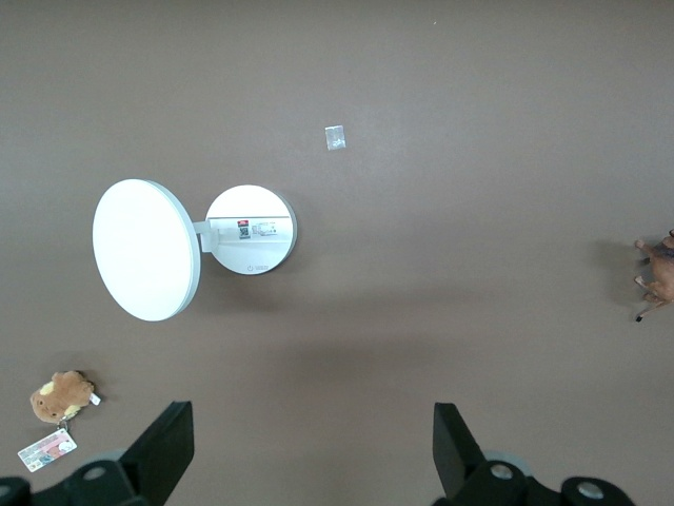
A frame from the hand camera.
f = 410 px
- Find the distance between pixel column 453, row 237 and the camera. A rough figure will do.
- 56 cm, roughly.
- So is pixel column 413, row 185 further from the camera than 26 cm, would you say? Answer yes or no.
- yes
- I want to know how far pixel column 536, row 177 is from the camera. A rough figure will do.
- The camera is 54 cm from pixel column 536, row 177.
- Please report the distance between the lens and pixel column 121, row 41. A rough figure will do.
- Around 54 cm.
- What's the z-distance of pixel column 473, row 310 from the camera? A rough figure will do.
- 57 cm from the camera.
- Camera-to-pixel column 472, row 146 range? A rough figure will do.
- It's 54 cm away.
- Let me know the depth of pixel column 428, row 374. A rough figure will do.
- Its depth is about 58 cm.
